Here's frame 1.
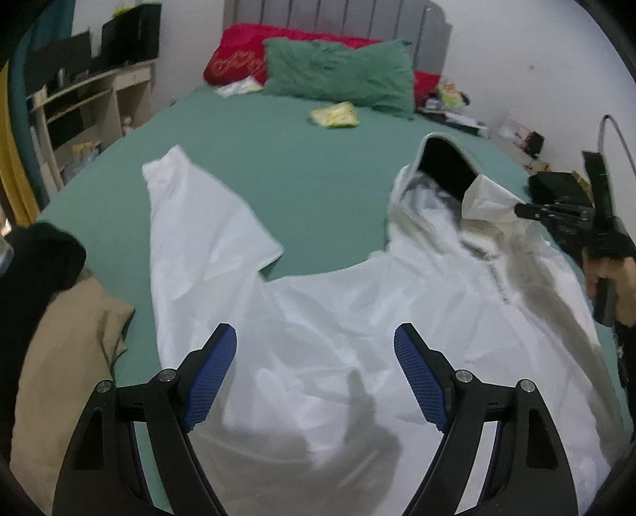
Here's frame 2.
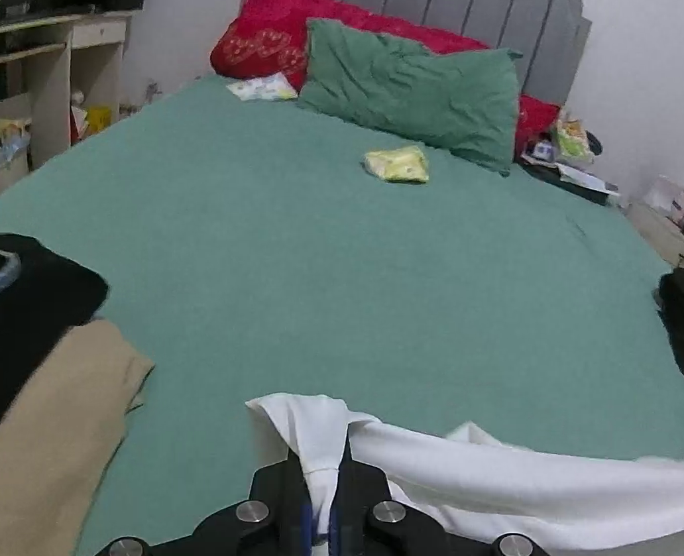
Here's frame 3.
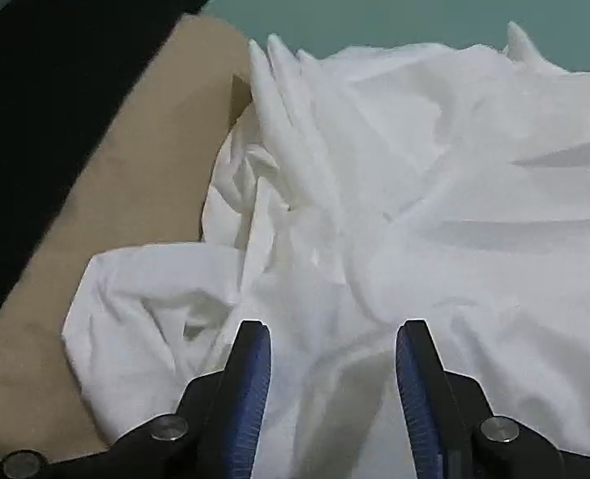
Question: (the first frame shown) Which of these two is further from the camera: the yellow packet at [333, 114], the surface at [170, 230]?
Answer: The yellow packet at [333, 114].

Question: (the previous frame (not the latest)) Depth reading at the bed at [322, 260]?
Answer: Around 45.8 cm.

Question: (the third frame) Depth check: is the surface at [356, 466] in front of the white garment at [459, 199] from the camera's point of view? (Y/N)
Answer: Y.

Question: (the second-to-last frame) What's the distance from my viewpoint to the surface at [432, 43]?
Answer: Around 116.6 cm.

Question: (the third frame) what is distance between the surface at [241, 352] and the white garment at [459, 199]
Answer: Around 9.9 cm.

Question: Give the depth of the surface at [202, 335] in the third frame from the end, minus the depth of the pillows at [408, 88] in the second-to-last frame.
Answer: -85.4 cm.

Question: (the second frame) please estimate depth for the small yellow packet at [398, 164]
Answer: Around 73.0 cm.

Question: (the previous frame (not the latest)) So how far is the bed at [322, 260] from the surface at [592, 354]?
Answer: Around 36.1 cm.

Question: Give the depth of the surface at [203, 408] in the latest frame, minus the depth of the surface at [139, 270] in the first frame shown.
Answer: -10.2 cm.

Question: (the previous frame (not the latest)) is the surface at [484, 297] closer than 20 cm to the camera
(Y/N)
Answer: N.

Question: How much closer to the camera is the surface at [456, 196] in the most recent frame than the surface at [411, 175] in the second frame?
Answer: 56.5 cm.

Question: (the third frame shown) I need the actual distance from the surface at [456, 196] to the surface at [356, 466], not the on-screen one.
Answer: Around 9.4 cm.

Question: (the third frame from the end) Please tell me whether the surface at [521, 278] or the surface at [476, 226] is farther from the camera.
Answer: The surface at [476, 226].

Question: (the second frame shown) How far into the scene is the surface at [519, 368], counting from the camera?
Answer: Around 38.9 cm.

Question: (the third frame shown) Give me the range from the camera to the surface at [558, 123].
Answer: Around 17.9 cm.

